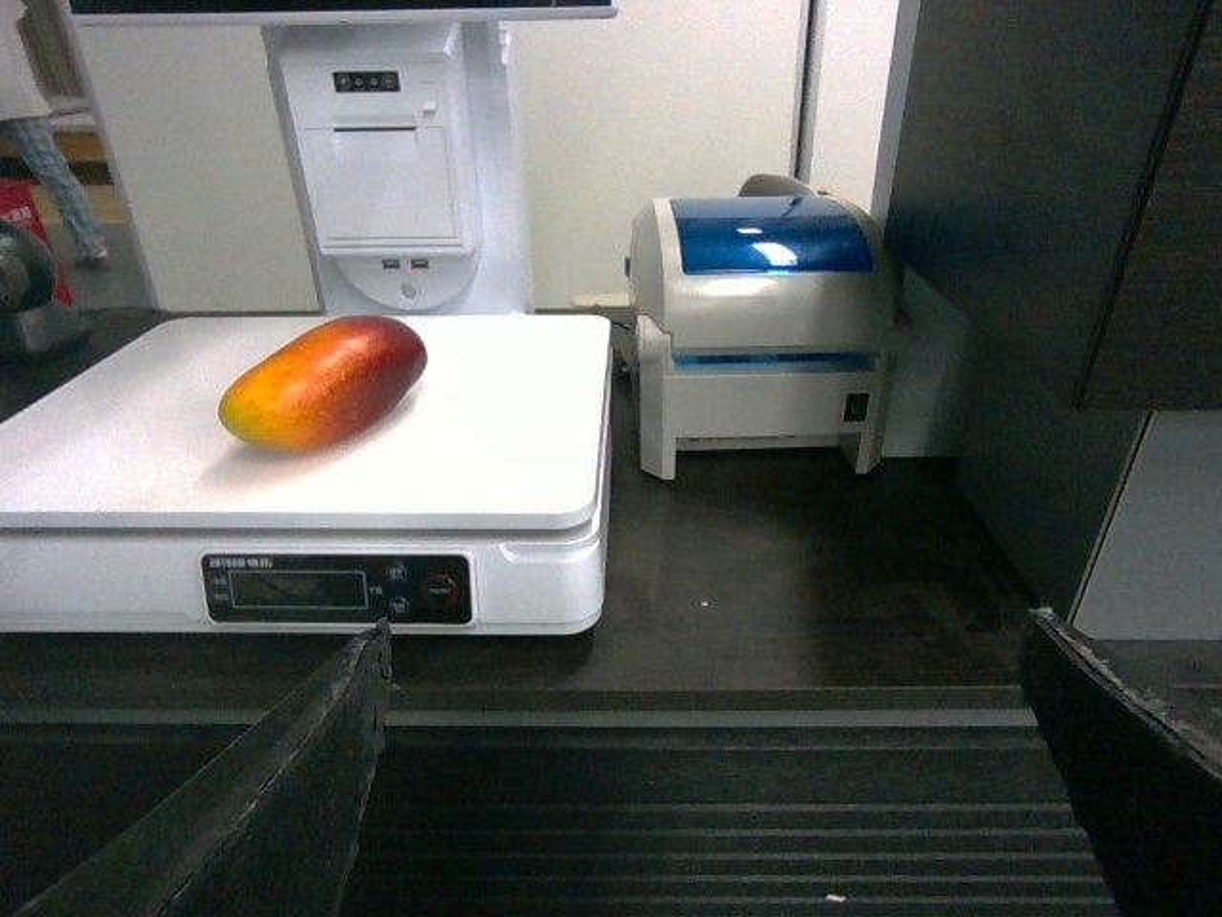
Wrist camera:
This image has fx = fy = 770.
Question: Measure the width of the mango at (327, 383) from the image. Use m.
Answer: 0.059

Question: Please determine how far apart the scale at (499, 537) and the mango at (327, 383) are. Use m.
Answer: 0.121

Question: Report the longest visible dimension of the mango at (327, 383). Use m.
Answer: 0.111

